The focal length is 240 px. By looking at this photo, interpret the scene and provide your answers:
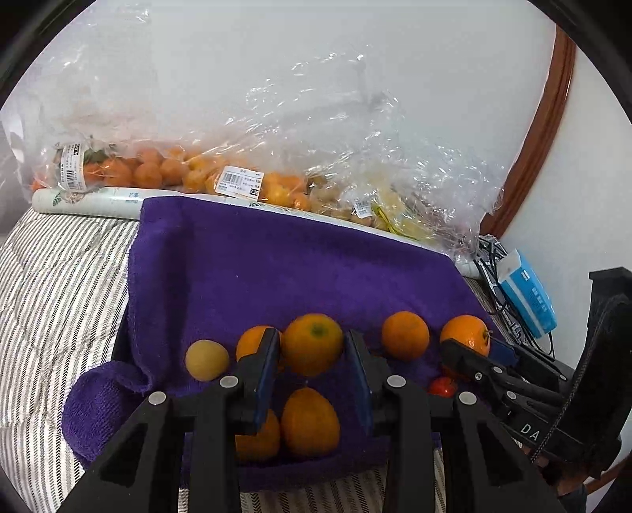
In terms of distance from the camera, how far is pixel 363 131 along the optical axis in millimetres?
295

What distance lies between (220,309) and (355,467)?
0.135 meters

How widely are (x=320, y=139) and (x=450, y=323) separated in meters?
0.268

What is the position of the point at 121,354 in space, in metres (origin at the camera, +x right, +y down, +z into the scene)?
(-0.097, 0.041, 0.090)

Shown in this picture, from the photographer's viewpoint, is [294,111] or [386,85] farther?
[386,85]

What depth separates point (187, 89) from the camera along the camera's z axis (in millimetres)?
203

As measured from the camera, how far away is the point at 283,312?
185 mm

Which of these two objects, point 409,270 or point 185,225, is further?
point 409,270

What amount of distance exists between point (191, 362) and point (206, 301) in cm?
5.9

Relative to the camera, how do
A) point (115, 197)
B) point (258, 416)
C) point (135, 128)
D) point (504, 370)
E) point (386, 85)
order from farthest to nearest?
point (386, 85) > point (135, 128) > point (115, 197) > point (504, 370) > point (258, 416)

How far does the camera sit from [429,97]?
0.306 meters

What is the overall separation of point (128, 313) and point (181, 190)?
20.4 cm

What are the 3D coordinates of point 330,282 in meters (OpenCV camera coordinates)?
(0.017, 0.008, 0.226)

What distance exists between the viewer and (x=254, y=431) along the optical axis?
6.5 cm

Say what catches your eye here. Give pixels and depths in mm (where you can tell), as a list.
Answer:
- white roll [86,202]
- yellow fruit [206,360]: 118 mm
- orange [404,335]: 172 mm
- purple towel [296,268]: 222 mm
- striped bedding [52,283]

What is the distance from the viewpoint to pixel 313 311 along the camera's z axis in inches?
7.69

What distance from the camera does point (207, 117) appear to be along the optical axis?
23.8 centimetres

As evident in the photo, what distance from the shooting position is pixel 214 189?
258 millimetres
